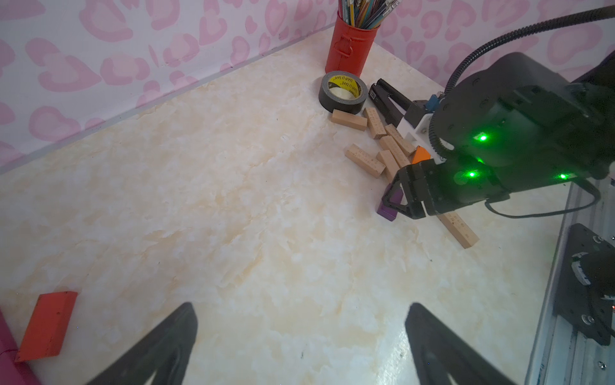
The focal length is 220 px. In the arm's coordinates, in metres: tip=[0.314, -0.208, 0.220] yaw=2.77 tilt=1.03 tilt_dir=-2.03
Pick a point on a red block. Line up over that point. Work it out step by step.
Red block: pixel (45, 332)
Spot straight below the gripper: (278, 326)
Error right in the image ≈ -0.251 m
Error up in the image ≈ -0.005 m
Image right, in the arm's axes = (cos(yaw), sin(yaw)) = (cos(2.77), sin(2.77)) = (-0.932, 0.363)
Image up, in the arm's axes = (-sin(yaw), cos(yaw)) = (-0.363, -0.932)
Move = error right × image right + error up × image up = -0.251 × (-0.932, 0.363) + (-0.005) × (-0.363, -0.932) = (0.236, -0.086) m
New position = tip + move = (0.314, -0.208) + (0.236, -0.086) = (0.550, -0.294) m
Length of the move = √(0.236² + (-0.086)²) = 0.251 m
Lined up before the move (within 0.02 m)? 0.251 ≥ 0.02, so no
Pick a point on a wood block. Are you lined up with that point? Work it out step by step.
Wood block: pixel (357, 155)
Spot straight below the gripper: (278, 326)
Error right in the image ≈ 0.136 m
Error up in the image ≈ 0.260 m
Image right, in the arm's axes = (cos(yaw), sin(yaw)) = (cos(2.77), sin(2.77)) = (-0.932, 0.363)
Image up, in the arm's axes = (-sin(yaw), cos(yaw)) = (-0.363, -0.932)
Move = error right × image right + error up × image up = 0.136 × (-0.932, 0.363) + 0.260 × (-0.363, -0.932) = (-0.221, -0.193) m
New position = tip + move = (0.314, -0.208) + (-0.221, -0.193) = (0.093, -0.401) m
Length of the move = √((-0.221)² + (-0.193)²) = 0.293 m
Lined up (within 0.02 m)? 0.293 ≥ 0.02, so no
